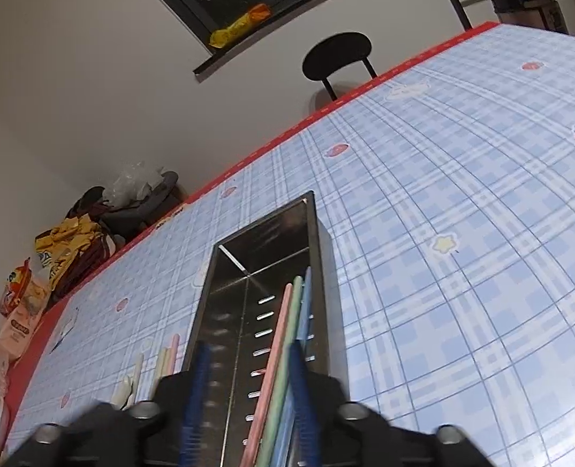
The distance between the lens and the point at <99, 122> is 1140 mm.
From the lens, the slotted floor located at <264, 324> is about 230 mm away.
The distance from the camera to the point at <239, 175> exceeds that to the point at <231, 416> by 324 mm.
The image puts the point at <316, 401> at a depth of 85 mm.
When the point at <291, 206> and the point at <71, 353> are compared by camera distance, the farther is the point at <71, 353>.
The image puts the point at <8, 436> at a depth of 341 mm.
